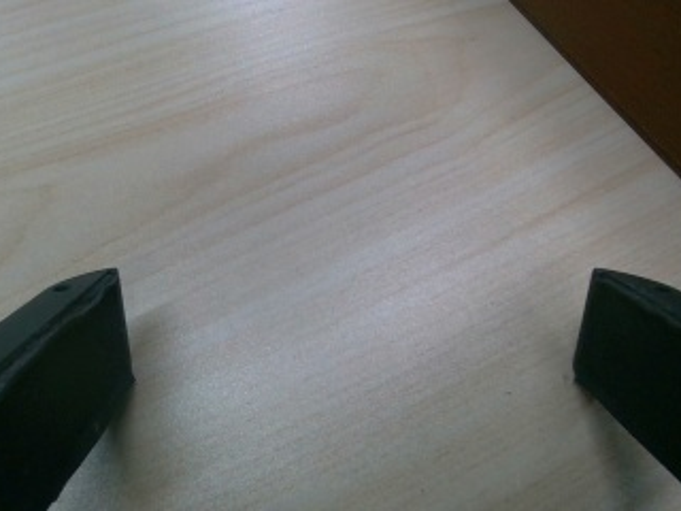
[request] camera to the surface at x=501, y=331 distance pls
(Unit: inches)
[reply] 4.3 inches.
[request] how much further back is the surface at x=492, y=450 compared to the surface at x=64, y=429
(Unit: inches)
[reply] 1.4 inches.
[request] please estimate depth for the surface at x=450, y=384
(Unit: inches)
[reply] 4.1 inches.
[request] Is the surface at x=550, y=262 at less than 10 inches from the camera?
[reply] Yep.
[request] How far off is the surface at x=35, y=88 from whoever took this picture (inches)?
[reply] 5.1 inches.
